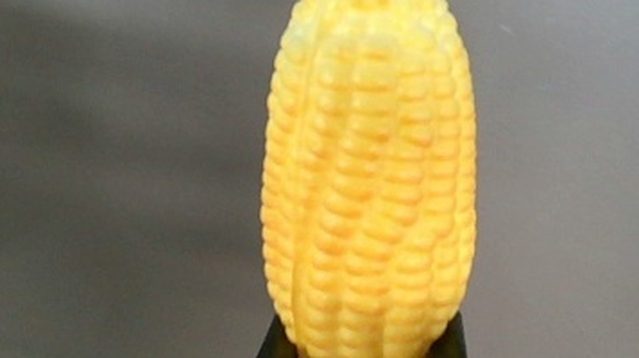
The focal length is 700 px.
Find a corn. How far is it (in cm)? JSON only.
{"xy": [367, 170], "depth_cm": 12.3}
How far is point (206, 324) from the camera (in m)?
0.409
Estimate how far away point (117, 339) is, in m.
0.417
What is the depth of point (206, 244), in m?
0.396
